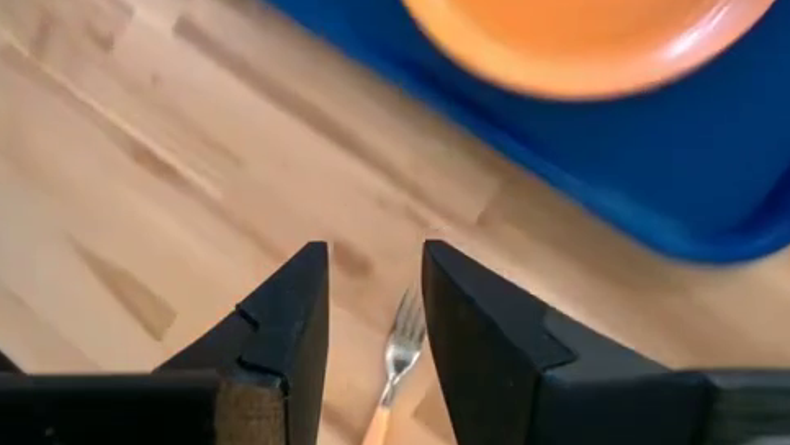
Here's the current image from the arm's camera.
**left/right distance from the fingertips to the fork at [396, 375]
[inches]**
1.4 in to the right, more or less.

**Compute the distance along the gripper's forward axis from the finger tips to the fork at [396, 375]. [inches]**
8.5 in or so.

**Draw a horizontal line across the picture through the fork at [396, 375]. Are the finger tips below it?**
No.

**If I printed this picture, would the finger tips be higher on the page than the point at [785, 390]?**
Yes.

